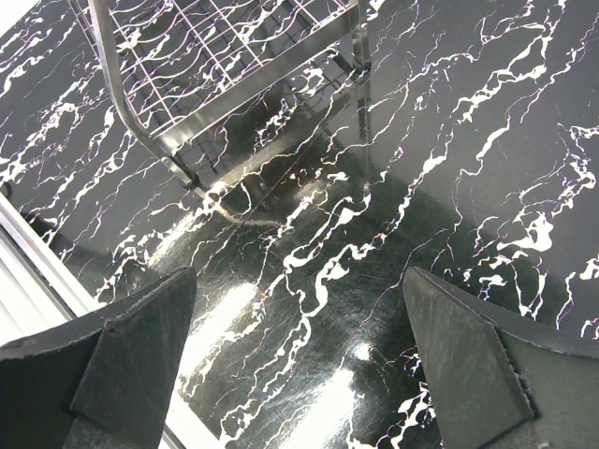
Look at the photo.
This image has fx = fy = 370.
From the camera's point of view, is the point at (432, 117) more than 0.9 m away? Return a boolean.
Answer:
false
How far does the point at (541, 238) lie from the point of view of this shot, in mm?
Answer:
roughly 352 mm
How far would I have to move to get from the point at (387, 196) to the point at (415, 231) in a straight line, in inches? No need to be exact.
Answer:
roughly 2 in
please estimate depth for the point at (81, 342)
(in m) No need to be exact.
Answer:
roughly 0.07 m
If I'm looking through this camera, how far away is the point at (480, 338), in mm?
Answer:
roughly 86 mm
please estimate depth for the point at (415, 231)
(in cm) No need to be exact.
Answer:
roughly 38 cm
